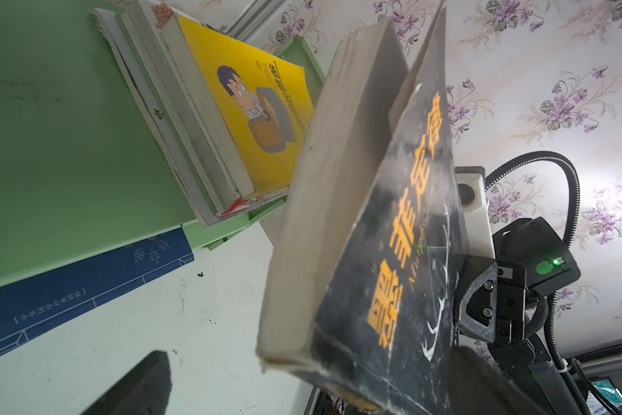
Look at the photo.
Am I supposed to move up or down in my camera frame to point at the yellow book at pixel (x=256, y=108)? Use a full sentence.
The gripper, to aim squarely at the yellow book at pixel (x=256, y=108), must move in the image up.
lateral delta fingertips to the yellow book at pixel (x=256, y=108)
Use a full sentence.
With respect to the gripper tips, the lateral displacement of the yellow book at pixel (x=256, y=108) is 5.3 centimetres left.
Give me the side offset to the navy book at pixel (x=78, y=286), measured from the fingertips. Use a full sentence.
In the left-right direction, the navy book at pixel (x=78, y=286) is displaced from the claw by 20.4 centimetres left.
How far does the arm still need to advance before the fingertips are even with the navy book at pixel (x=78, y=286)? Use a full sentence.
The forward distance from the fingertips along the gripper's axis to the navy book at pixel (x=78, y=286) is 13.4 centimetres.
